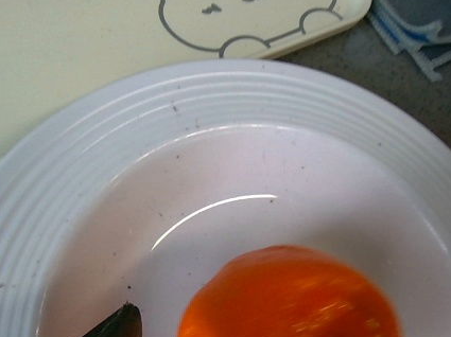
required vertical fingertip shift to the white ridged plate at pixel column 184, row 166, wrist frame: Up by 0.3 inches.
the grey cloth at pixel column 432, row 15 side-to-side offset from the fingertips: Right by 3.6 inches.
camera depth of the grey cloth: 10.2 inches.
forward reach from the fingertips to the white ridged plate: 3.0 inches.
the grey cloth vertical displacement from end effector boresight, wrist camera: Up by 2.2 inches.
